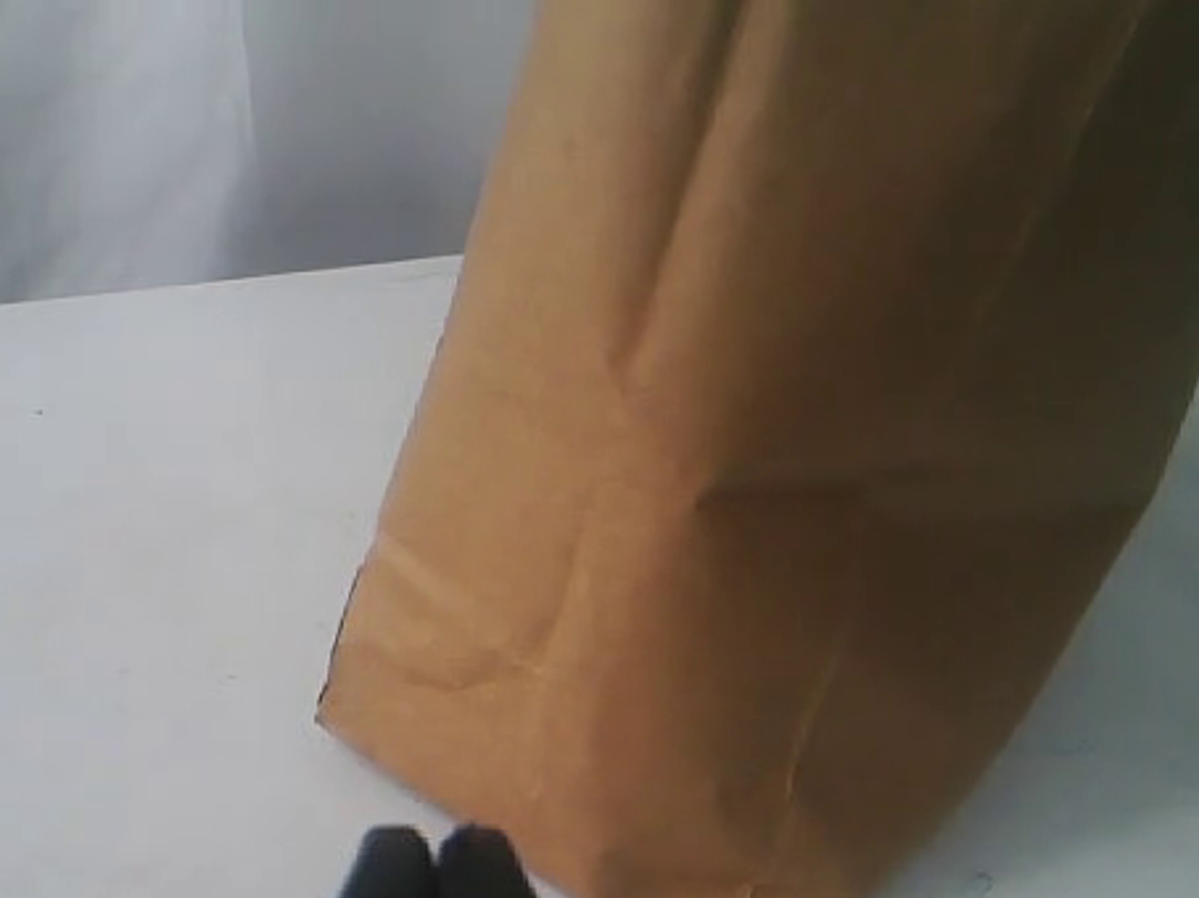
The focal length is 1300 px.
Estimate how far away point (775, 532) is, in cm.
28.3
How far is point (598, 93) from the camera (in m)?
0.254
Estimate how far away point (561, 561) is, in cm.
30.9
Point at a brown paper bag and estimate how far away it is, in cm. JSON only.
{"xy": [841, 291], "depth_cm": 25.5}
